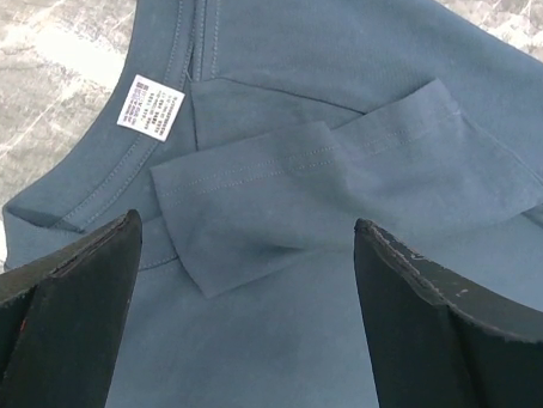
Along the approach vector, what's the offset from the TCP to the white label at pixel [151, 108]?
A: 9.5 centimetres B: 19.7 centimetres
A
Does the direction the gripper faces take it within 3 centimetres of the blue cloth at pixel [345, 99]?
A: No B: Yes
A
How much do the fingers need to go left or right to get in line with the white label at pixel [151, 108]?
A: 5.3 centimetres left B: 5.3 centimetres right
A
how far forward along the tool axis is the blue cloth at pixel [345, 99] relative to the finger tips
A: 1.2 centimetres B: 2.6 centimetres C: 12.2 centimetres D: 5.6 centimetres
C
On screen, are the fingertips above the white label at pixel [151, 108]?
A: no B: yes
A
